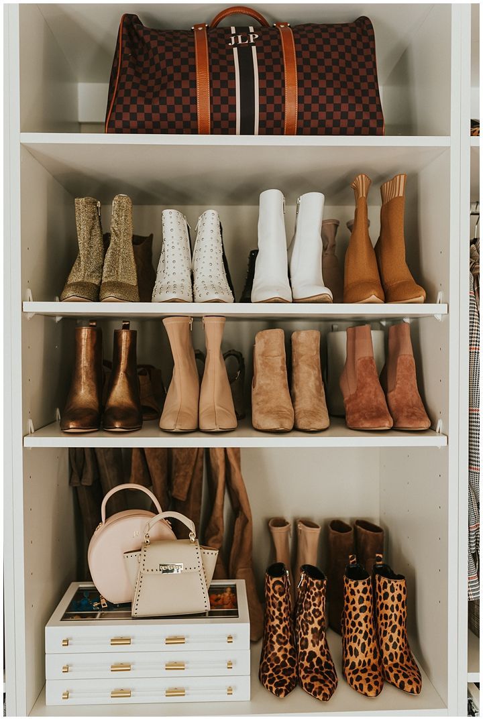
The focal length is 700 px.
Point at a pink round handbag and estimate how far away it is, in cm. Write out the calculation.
Position in the image: (119, 544)
Edges: (102, 594), (142, 487)
Size in the image = √((142 − 102)² + (594 − 487)²) = 114 px
True size ≈ 21.5 cm
Depth = focal length × true size / size in the image = 700 × 21.5 / 114 = 132.0 cm
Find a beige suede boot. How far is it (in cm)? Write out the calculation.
Position in the image: (215, 383)
Edges: (212, 318), (218, 430)
Size in the image = √((218 − 212)² + (430 − 318)²) = 112 px
True size ≈ 21.1 cm
Depth = focal length × true size / size in the image = 700 × 21.1 / 112 = 131.9 cm
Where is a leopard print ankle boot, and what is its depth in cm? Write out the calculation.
Position in the image: (360, 633)
Edges: (353, 555), (365, 693)
Size in the image = √((365 − 353)² + (693 − 555)²) = 139 px
True size ≈ 25.7 cm
Depth = focal length × true size / size in the image = 700 × 25.7 / 139 = 129.4 cm
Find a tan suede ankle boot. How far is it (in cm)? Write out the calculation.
Position in the image: (361, 253)
Edges: (359, 175), (363, 302)
Size in the image = √((363 − 359)² + (302 − 175)²) = 127 px
True size ≈ 24.0 cm
Depth = focal length × true size / size in the image = 700 × 24.0 / 127 = 132.3 cm
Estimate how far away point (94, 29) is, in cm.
135.8
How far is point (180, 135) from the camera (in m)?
1.208
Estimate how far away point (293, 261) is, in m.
1.341
